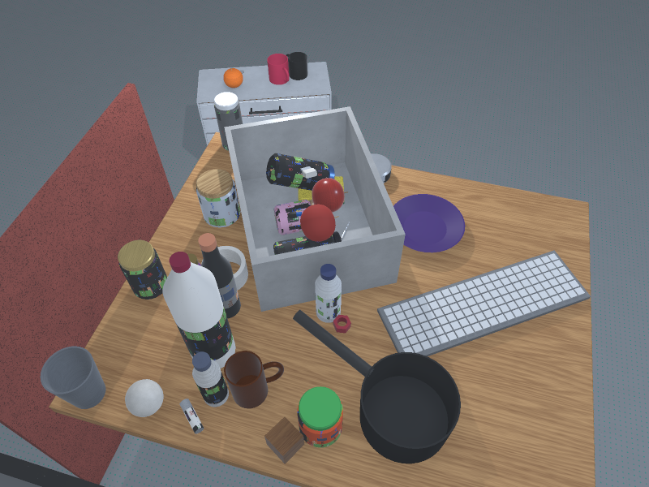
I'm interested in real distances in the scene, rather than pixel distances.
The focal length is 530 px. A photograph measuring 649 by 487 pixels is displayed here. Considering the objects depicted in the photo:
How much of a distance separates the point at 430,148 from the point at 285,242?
5.557 feet

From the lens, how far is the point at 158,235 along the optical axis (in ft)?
4.110

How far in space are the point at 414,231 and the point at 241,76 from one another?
1349mm

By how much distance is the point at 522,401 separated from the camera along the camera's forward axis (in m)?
1.004

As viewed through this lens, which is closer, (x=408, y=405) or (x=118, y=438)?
(x=408, y=405)

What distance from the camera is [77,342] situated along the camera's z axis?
56.38 inches

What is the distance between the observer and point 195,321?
0.893 metres

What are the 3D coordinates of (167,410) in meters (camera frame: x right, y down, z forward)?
(-0.293, 0.312, 0.999)

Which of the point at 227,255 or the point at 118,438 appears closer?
the point at 227,255

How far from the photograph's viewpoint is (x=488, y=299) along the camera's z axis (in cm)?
112.1

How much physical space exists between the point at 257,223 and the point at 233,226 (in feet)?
0.191

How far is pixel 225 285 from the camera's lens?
1.027m

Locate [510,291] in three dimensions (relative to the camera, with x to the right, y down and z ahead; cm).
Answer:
(39.4, 10.2, 113.1)

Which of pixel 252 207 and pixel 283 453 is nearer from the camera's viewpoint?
pixel 283 453

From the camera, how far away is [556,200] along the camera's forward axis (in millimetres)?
1309

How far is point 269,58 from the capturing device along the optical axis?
228.7cm

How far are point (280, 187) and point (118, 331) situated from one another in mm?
511
